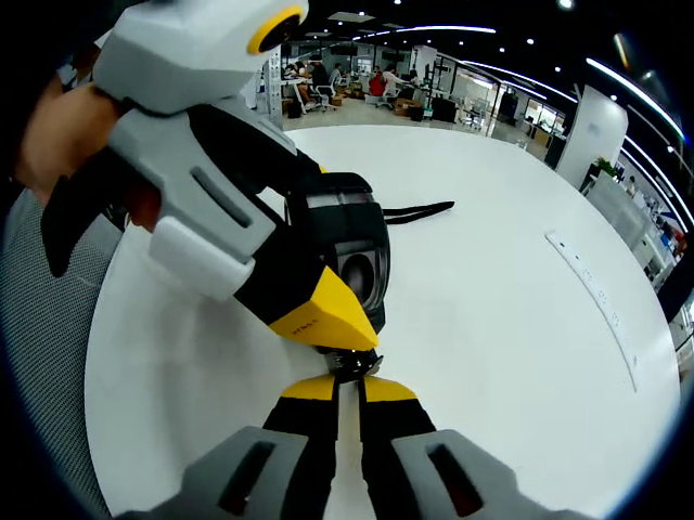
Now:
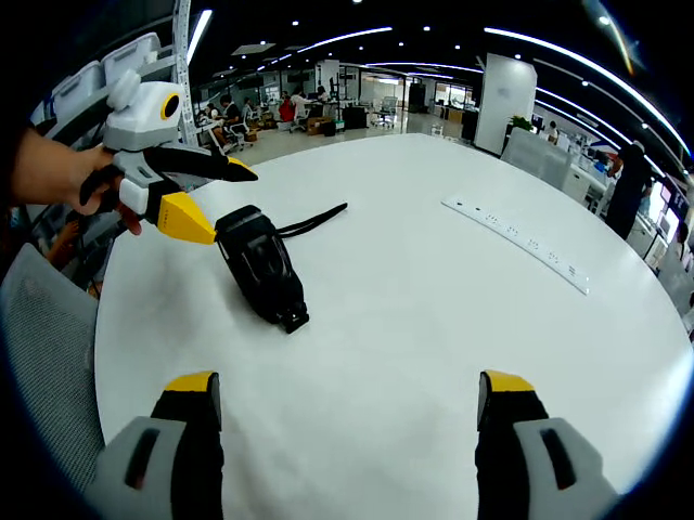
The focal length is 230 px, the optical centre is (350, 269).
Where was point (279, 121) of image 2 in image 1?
[367, 94]
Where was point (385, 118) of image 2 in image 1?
[474, 119]
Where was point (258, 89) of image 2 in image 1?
[351, 58]
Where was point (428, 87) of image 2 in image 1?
[521, 100]
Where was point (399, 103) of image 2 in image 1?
[489, 108]
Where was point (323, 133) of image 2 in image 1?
[410, 116]
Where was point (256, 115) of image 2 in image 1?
[344, 82]
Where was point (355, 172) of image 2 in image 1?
[456, 167]
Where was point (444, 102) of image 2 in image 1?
[533, 120]
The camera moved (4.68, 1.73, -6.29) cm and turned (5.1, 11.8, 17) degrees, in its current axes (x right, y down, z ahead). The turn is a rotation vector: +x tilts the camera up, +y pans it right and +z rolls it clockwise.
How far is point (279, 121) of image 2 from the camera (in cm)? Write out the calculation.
In image 1: (367, 94)
Lens distortion: too large to triangulate
Depth by eye ≈ 427.2 cm
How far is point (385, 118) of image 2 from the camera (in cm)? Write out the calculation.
In image 1: (474, 119)
Lens distortion: too large to triangulate
Depth by eye ≈ 451.0 cm
